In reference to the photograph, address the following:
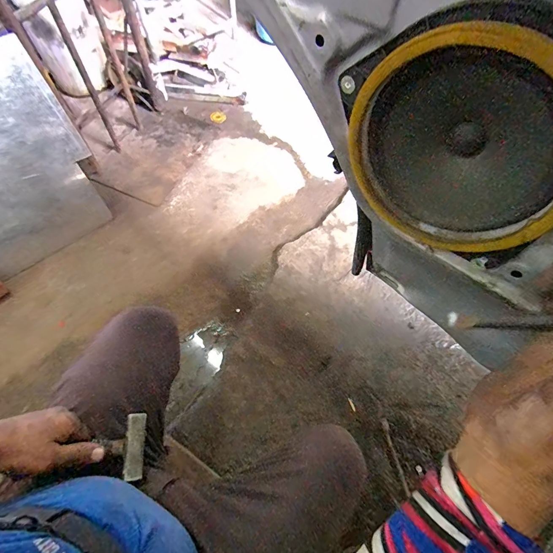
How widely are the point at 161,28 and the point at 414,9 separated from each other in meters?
1.872

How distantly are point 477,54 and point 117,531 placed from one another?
48.1 cm

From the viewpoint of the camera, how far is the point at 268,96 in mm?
1457

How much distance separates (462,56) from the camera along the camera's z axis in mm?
215

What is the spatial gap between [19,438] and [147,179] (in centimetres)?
100.8

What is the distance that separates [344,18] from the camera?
24.2 cm

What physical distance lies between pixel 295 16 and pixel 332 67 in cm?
4.6

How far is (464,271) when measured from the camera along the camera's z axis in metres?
0.313

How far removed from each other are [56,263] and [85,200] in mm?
221

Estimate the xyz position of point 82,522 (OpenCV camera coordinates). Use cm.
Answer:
(-17.9, 22.8, 30.9)

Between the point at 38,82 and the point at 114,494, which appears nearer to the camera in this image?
the point at 114,494

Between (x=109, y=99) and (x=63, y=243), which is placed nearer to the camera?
(x=63, y=243)

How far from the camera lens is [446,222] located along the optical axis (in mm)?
292

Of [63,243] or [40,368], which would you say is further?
[63,243]

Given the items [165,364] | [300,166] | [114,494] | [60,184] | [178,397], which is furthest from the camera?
[300,166]

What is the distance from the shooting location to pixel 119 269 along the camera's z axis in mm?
1086

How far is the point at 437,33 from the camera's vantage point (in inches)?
7.70

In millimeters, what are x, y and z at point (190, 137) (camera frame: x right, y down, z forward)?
(-347, -558, 1345)

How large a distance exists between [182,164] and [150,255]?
388 millimetres

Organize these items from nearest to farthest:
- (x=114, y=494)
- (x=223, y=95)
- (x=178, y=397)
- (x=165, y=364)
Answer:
1. (x=114, y=494)
2. (x=165, y=364)
3. (x=178, y=397)
4. (x=223, y=95)

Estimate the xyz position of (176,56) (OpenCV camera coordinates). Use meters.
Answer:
(-0.441, -0.968, 1.471)

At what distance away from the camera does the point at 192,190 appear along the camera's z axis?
1.218m

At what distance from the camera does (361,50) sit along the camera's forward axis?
9.87 inches
